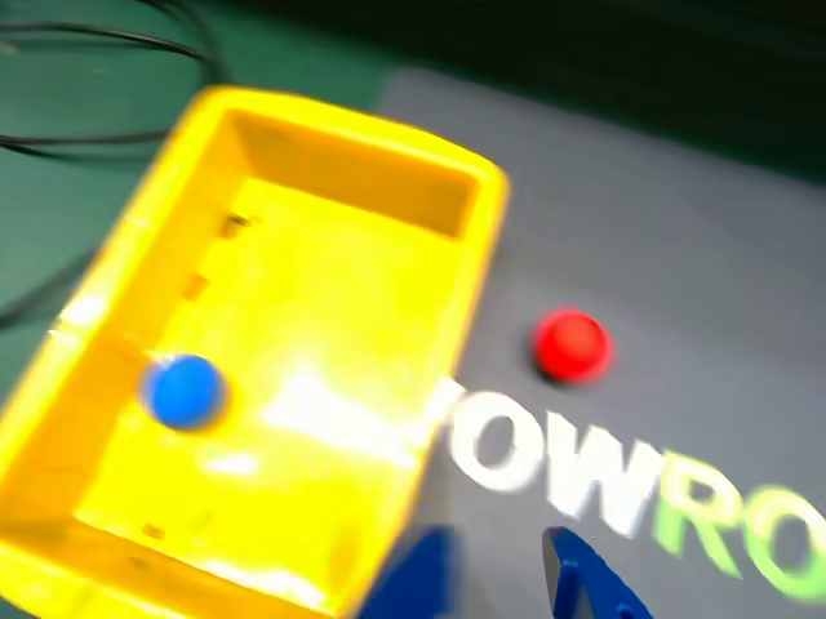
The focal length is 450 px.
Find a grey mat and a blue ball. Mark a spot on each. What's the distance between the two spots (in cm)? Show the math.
Grey mat: at (671, 219), depth ≈ 25.6 cm
Blue ball: at (183, 391), depth ≈ 19.8 cm
Gap in the image plane ≈ 26.3 cm
Depth gap = 25.6 − 19.8 = 5.8 cm
Distance = √(gap in the image plane² + depth gap²) = √(26.3² + 5.8²) = 26.9 cm
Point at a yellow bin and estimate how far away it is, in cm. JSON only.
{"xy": [480, 227], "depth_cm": 20.3}
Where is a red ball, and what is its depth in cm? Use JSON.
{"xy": [572, 346], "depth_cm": 20.7}
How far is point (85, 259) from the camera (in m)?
0.236
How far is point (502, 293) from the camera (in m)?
0.238
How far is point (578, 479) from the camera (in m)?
0.209
